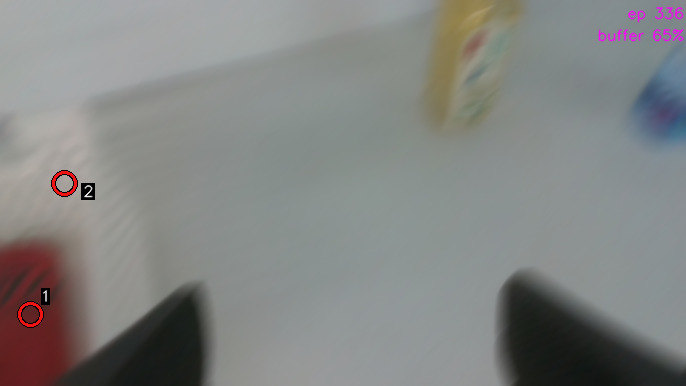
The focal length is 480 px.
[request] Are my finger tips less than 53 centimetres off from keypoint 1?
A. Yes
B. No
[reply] A
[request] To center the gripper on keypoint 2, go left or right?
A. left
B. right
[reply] A
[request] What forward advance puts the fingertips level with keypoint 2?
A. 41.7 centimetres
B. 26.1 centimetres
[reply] B
